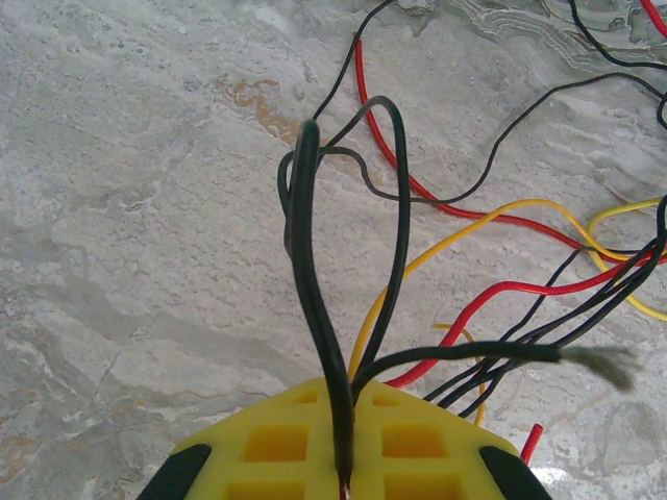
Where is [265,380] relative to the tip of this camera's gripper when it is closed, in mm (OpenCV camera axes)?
(-32, 20, 79)

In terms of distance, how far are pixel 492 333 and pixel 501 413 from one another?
35 millimetres

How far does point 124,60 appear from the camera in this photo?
0.585 ft

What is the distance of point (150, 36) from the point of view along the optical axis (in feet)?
0.592

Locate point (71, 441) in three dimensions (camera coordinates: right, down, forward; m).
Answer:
(-0.108, 0.077, 0.163)

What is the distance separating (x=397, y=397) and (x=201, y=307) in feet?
0.378

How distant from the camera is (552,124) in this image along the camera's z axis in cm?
19.4

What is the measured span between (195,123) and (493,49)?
0.472 feet

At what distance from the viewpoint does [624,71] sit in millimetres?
200

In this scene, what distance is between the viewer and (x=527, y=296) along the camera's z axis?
7.28 inches

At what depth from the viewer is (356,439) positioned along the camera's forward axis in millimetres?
65

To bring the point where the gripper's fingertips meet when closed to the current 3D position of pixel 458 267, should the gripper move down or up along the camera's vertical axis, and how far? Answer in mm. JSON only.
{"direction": "up", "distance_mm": 28}

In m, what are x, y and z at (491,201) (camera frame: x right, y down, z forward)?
(0.070, -0.023, 0.188)

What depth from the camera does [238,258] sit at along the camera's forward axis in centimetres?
17.5

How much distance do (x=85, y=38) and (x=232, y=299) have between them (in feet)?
0.434

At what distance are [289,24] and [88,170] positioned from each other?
110 mm

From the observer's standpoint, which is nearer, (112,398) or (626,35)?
(112,398)

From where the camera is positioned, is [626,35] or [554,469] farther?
[626,35]

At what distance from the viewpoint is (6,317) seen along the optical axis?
0.541ft

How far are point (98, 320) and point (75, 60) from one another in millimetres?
113

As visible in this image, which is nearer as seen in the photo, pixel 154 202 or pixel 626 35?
pixel 154 202

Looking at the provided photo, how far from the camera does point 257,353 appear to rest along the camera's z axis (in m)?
0.172

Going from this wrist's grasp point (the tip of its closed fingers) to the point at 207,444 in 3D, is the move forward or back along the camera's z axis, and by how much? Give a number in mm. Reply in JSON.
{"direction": "back", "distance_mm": 29}

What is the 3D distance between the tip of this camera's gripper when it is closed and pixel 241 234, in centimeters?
10.3

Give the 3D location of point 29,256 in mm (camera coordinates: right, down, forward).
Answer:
(-128, 3, 168)
